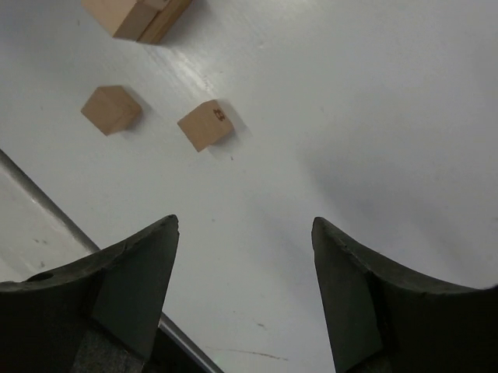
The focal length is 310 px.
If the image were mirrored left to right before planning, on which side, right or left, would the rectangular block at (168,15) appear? right
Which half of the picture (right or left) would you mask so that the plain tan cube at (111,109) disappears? left
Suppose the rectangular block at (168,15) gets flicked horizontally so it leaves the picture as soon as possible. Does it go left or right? left
